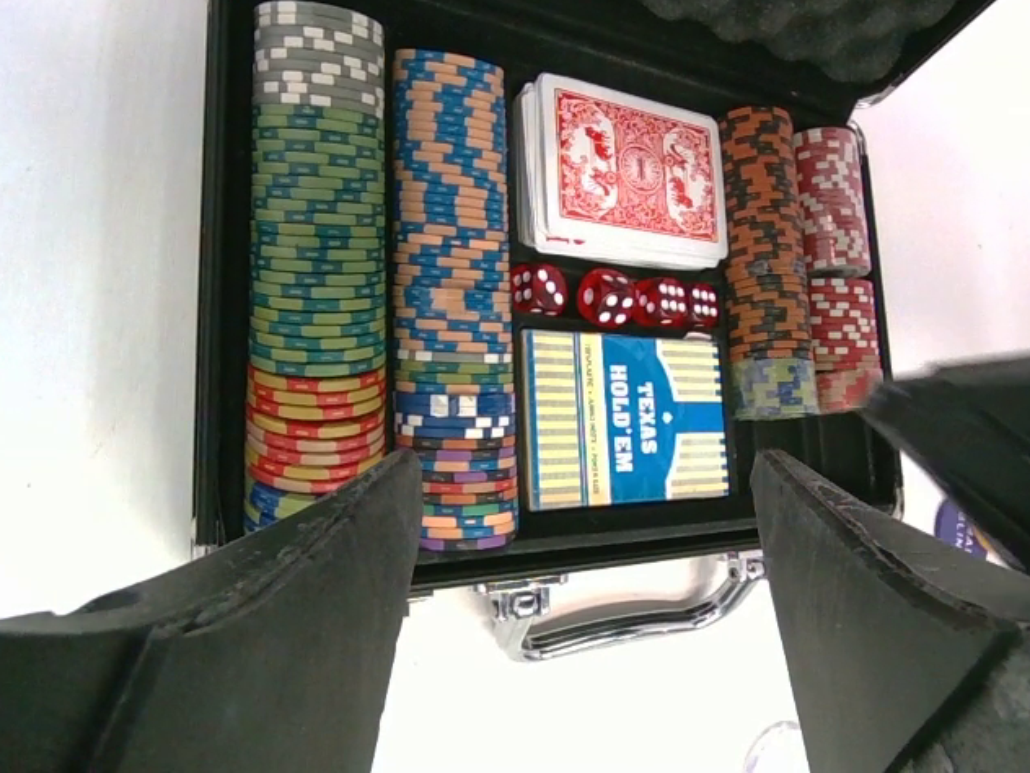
Roughly how far is the silver handle at (517, 597) from the red die at (608, 291) in the actual scene?
Answer: 12.0 centimeters
width of the red die at (608, 291)?
Answer: 2.2 centimeters
the silver handle or the red die at (608, 291) nearer to camera
Answer: the silver handle
